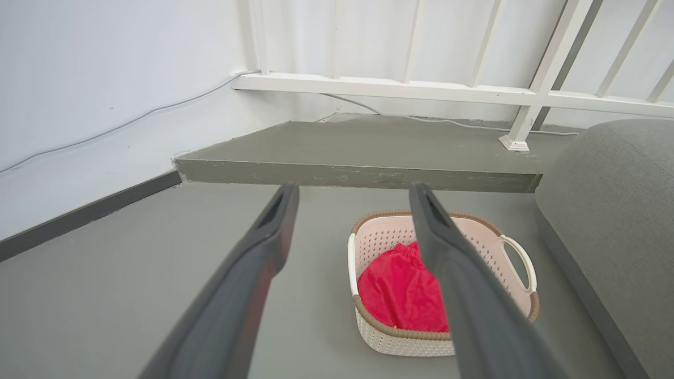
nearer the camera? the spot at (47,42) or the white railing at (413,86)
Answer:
the spot at (47,42)
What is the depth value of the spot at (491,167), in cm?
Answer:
around 78 cm
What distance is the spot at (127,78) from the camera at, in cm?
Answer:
around 57 cm
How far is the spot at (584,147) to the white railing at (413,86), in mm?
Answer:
around 409 mm
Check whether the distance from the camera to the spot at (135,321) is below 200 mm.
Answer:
no
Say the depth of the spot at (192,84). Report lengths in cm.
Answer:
around 66 cm
